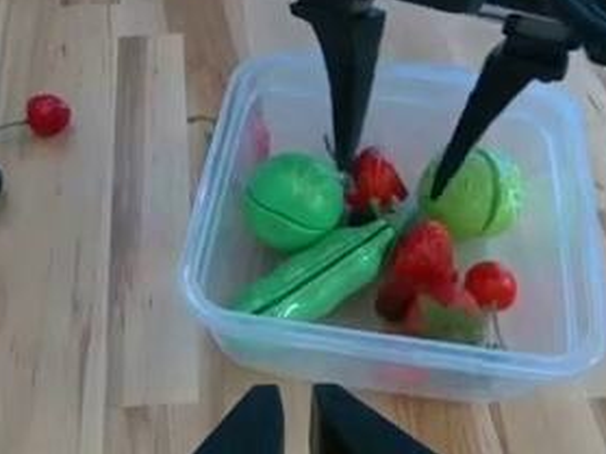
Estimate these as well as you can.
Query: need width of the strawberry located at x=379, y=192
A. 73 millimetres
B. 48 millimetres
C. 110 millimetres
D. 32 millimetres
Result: D
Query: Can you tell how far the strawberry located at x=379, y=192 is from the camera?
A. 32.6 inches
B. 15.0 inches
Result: B
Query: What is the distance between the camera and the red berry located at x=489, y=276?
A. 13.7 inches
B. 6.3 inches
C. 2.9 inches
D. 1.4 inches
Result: A
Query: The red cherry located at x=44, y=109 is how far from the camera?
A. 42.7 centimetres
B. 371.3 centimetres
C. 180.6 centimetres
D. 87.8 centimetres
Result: A
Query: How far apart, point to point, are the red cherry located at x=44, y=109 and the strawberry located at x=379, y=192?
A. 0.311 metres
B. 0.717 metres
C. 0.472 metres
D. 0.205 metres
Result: D
